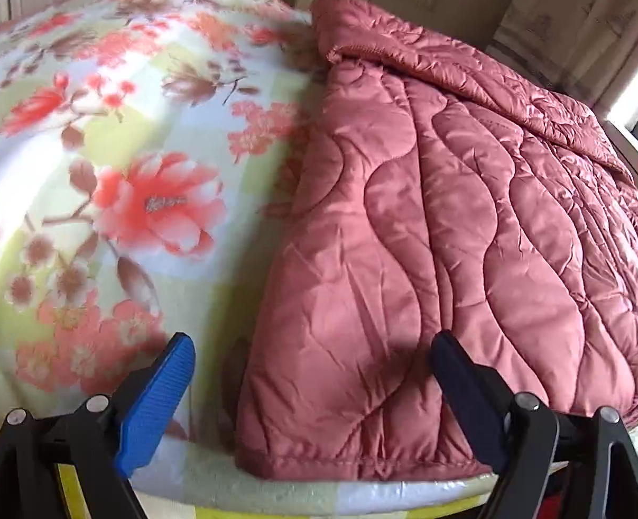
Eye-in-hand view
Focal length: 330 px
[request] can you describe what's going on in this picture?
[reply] a puffy pink quilted garment is laid out on a floral covering with red flowers and pale green and yellow patches. two dark gripper fingers reach in from the bottom, one with a blue pad showing. there's a bit of curtain and a bright spot in the top right corner.
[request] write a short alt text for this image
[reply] a gripper reaching toward a pink quilted garment spread on a floral cloth.
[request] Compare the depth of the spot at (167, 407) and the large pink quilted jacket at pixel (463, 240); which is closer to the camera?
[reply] spot at (167, 407)
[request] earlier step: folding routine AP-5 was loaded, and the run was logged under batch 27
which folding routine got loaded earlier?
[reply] routine AP-5
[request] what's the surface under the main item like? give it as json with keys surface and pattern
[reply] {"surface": "fabric or sheet covering", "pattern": "red flowers on pale green, yellow and white"}
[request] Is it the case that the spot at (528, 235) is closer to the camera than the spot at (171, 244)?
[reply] No.
